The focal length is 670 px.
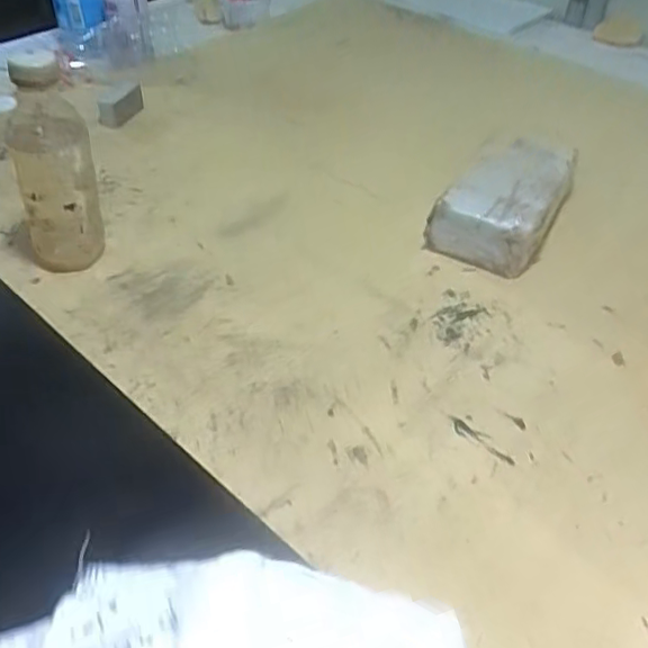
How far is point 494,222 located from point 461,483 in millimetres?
278

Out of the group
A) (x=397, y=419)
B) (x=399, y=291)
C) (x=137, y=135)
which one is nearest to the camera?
(x=397, y=419)

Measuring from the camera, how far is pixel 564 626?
44.3 centimetres

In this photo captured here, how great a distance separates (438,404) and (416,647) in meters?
0.26

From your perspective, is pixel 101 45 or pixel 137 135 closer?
pixel 137 135

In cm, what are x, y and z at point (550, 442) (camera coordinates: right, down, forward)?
(18.5, 9.7, 54.9)

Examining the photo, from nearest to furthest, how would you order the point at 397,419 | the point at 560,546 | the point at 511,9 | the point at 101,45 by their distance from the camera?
the point at 560,546
the point at 397,419
the point at 101,45
the point at 511,9

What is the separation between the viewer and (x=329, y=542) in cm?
48.5

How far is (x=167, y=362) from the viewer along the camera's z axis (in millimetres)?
606

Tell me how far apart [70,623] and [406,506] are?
25.4 centimetres

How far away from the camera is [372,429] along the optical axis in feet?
1.82

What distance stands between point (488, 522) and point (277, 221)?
15.50 inches

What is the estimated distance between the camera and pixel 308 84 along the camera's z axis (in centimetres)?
107.4

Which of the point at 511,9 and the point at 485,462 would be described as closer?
the point at 485,462

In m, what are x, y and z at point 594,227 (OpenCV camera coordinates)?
(0.310, -0.110, 0.771)

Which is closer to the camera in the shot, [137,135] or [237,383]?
[237,383]

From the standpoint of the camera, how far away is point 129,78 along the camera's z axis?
40.01 inches

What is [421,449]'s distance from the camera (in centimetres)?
53.8

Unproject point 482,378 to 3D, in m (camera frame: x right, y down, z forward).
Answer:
(0.141, 0.049, 0.602)

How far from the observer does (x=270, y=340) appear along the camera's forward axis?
62.5 cm

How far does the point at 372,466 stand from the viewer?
527mm

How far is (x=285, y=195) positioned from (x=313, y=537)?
0.44 metres

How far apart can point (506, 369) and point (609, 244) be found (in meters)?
0.24
